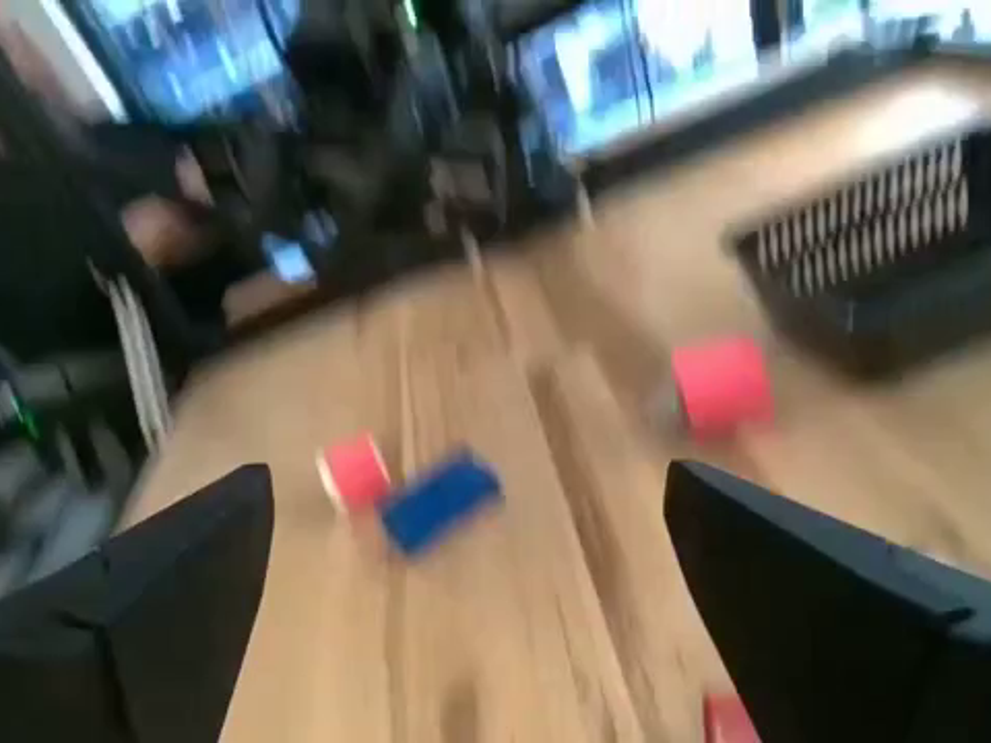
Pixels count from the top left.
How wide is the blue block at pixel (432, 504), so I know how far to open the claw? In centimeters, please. 3.1 cm
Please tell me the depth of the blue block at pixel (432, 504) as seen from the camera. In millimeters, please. 351 mm
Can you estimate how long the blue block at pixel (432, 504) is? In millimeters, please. 63 mm
